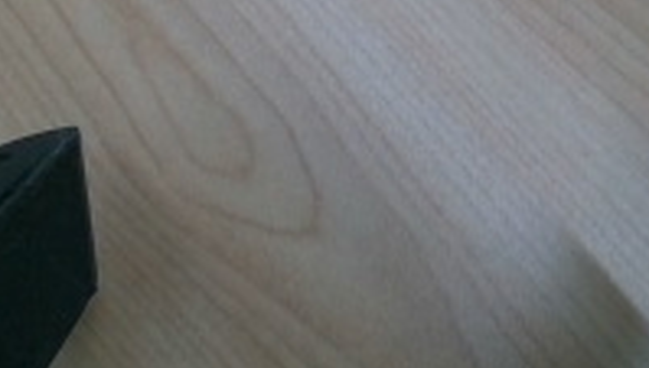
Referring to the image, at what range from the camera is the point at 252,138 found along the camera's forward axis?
4.51 inches

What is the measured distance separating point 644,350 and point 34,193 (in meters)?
0.090

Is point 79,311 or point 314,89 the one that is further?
point 314,89

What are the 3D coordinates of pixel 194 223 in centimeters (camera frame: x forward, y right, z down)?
(10.9, -2.0, 0.6)

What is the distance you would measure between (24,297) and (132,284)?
32 millimetres

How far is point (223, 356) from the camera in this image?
0.341ft

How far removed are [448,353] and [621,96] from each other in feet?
0.184

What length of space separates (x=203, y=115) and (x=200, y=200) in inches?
0.56

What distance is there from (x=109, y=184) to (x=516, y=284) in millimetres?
65

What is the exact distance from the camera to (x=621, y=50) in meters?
0.128

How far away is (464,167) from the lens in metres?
0.117

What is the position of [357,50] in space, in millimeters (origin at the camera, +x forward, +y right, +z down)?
(122, 6, -23)

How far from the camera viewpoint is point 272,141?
0.115m

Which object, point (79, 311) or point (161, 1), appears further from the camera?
point (161, 1)

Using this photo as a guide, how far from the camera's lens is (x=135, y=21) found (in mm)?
119

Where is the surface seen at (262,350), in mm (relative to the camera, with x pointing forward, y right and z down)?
(105, -9, 23)

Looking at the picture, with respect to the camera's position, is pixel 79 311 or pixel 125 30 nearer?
pixel 79 311

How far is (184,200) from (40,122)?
0.086 feet

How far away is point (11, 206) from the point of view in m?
0.070

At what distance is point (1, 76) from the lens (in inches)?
4.47

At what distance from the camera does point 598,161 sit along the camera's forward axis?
120 millimetres
